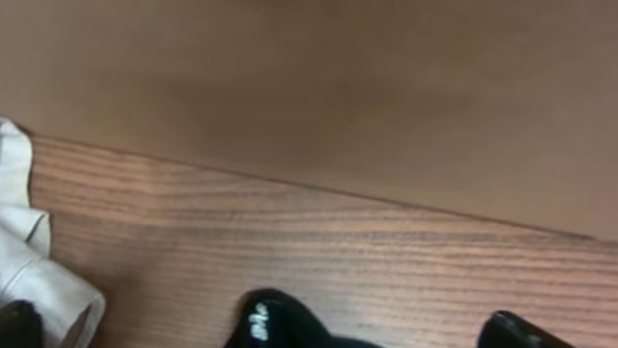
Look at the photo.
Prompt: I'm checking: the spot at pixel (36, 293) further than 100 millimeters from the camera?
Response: yes

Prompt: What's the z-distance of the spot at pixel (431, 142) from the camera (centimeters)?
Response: That's 22.2 centimeters.

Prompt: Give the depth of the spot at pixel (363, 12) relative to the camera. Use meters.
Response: It's 0.143 meters away.

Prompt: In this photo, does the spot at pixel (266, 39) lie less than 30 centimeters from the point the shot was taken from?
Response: yes

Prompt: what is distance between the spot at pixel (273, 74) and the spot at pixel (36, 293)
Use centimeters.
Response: It's about 15.6 centimeters.

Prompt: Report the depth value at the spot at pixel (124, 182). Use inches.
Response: About 11.7 inches.

